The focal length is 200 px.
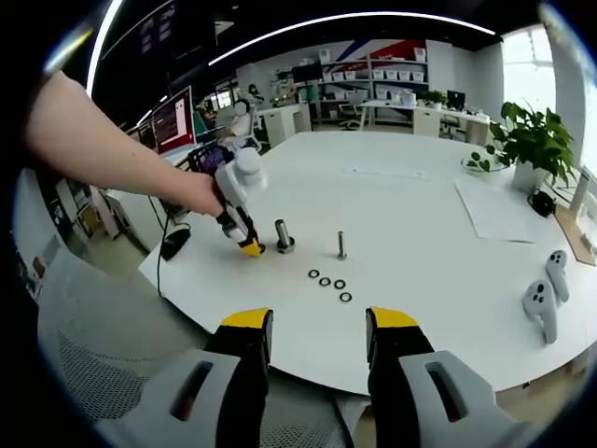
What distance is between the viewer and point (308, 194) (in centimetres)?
54.4

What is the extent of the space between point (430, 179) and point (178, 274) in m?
0.741

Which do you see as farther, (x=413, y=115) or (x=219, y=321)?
(x=413, y=115)

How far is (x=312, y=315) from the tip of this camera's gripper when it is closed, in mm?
163

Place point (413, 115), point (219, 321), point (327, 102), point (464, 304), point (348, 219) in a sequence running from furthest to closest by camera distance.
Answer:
point (327, 102), point (413, 115), point (348, 219), point (219, 321), point (464, 304)

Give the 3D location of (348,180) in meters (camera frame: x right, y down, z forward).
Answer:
(0.112, -0.129, 0.577)

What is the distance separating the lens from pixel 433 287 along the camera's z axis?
26.3 cm

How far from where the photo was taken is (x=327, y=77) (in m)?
4.278

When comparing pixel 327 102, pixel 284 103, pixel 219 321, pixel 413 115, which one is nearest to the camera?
pixel 219 321

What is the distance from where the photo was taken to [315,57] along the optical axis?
3957 millimetres

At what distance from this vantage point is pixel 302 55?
13.041ft

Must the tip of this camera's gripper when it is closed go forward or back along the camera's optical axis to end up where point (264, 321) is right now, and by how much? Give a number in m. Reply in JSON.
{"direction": "back", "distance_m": 0.038}

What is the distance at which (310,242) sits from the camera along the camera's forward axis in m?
0.395

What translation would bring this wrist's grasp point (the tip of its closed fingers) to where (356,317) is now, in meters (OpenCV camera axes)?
(0.054, 0.080, 0.128)

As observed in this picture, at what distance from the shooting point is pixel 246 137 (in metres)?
2.134

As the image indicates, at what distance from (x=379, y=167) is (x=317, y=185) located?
231 mm

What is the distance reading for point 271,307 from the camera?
0.948 ft

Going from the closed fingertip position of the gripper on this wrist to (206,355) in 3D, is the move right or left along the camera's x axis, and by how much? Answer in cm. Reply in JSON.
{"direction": "left", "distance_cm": 5.2}

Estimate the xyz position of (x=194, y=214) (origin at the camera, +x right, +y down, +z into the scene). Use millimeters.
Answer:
(-389, -31, 575)

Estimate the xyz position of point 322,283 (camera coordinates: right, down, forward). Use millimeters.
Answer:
(18, 98, 314)

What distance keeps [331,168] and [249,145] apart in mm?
1927

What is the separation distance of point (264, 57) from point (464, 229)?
252.13 inches

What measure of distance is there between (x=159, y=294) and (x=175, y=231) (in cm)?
20.5

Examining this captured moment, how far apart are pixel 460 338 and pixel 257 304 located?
322mm

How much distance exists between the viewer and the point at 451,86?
2.958 m

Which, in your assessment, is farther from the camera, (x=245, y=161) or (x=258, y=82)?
(x=258, y=82)

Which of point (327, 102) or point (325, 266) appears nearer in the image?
point (325, 266)
